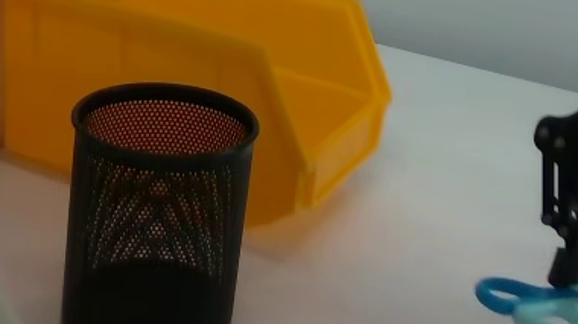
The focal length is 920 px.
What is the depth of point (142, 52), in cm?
51.4
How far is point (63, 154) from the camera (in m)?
0.563
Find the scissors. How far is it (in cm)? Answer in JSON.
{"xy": [537, 308], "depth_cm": 43.7}
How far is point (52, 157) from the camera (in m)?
0.567
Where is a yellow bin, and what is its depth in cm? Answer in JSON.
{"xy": [117, 14], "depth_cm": 51.1}
